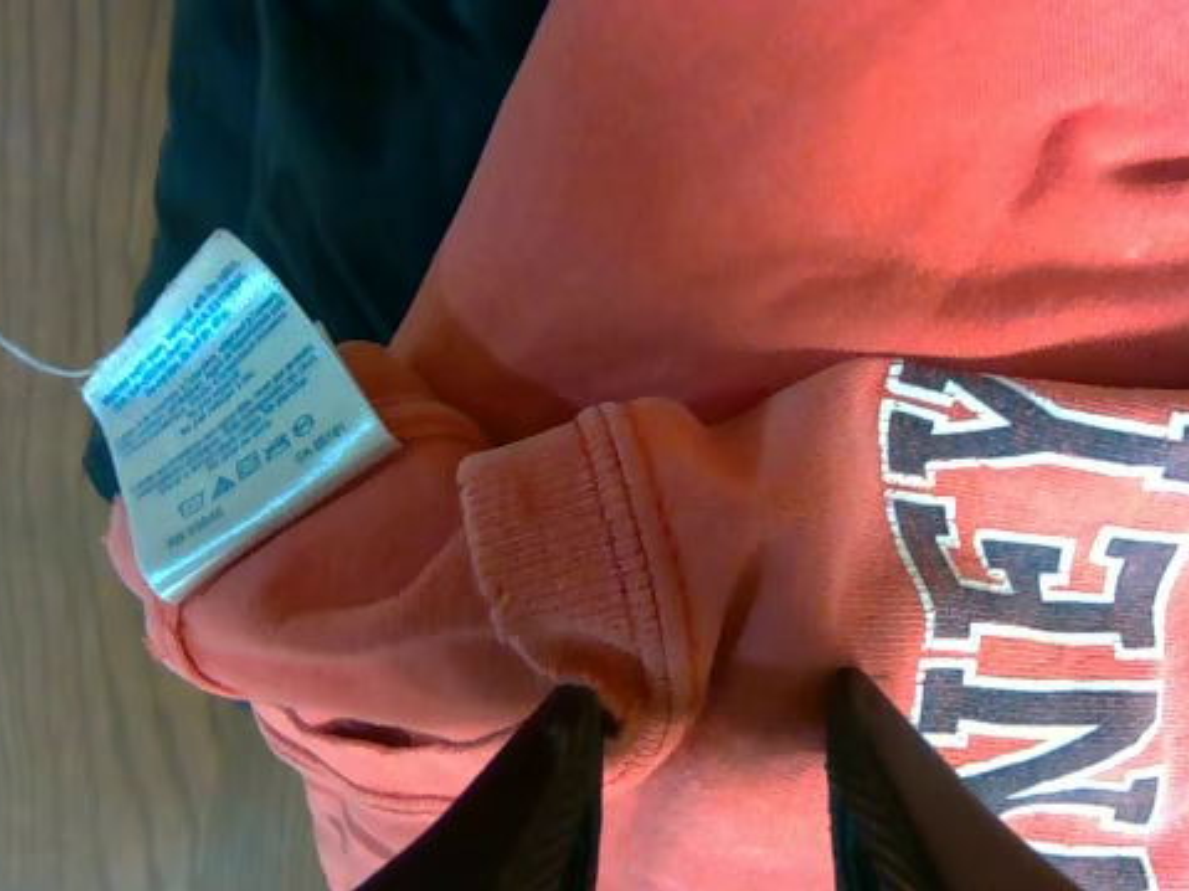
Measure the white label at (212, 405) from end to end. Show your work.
Real size ≈ 3.2 cm
Edge pixels: (117, 473), (318, 332)
Apparent size = √((318 - 117)² + (473 - 332)²) = 246 px
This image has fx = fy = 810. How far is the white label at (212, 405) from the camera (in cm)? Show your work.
Depth = focal length × real size / apparent size = 810 × 3.2 / 246 = 10.5 cm
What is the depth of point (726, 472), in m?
0.103
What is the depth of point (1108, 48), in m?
0.112
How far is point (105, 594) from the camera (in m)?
0.293
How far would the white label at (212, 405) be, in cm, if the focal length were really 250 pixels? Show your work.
Depth = focal length × real size / apparent size = 250 × 3.2 / 246 = 3.3 cm
